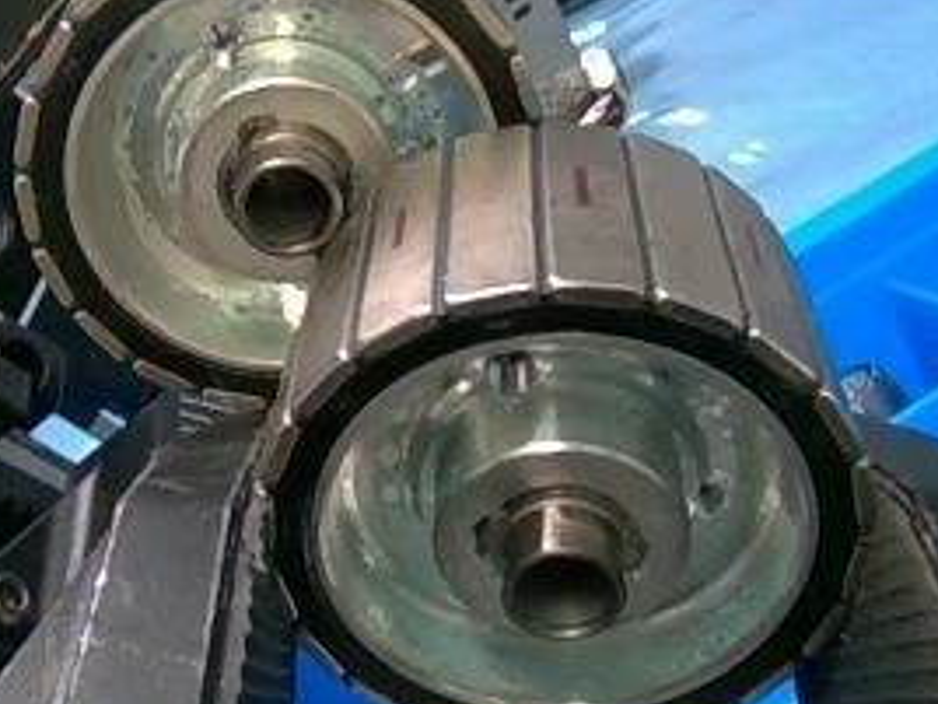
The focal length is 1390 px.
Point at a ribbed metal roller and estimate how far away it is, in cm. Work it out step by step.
Location: (558, 450)
Edge pixels: (272, 483), (828, 390)
Size in the image = sqrt((828 - 272)^2 + (483 - 390)^2) = 564 px
True size: about 3.2 cm
Depth = focal length * true size / size in the image = 1390 * 3.2 / 564 = 7.9 cm
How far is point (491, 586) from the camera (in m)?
0.083
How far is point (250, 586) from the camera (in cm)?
7.3
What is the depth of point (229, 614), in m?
0.071
